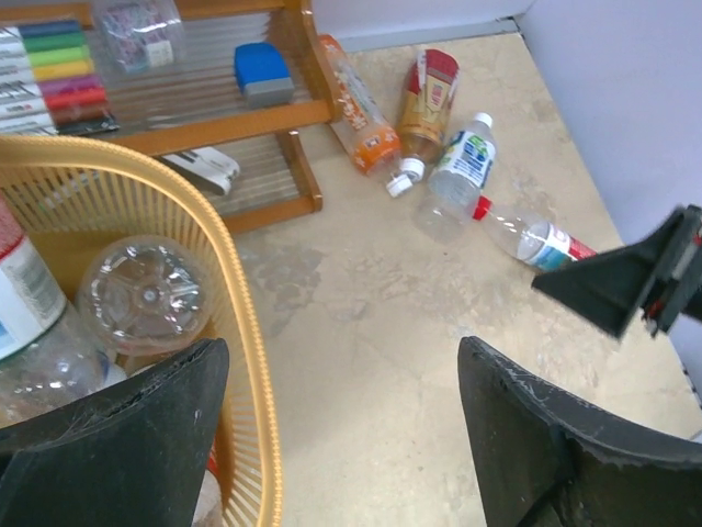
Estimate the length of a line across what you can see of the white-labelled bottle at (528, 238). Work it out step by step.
Physical span ≈ 6.5 cm
Opposite edges: (516, 258), (542, 217)
Span in the image = sqrt((542 - 516)^2 + (258 - 217)^2) = 49 px
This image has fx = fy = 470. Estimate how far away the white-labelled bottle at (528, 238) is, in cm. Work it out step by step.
Distance from the camera = focal length * physical span / span in the image = 470 * 6.5 / 49 = 62.3 cm
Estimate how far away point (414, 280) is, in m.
0.606
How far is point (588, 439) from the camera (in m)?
0.070
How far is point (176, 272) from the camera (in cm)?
24.6
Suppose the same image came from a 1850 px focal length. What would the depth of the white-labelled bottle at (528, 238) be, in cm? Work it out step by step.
Distance from the camera = focal length * physical span / span in the image = 1850 * 6.5 / 49 = 245.4 cm
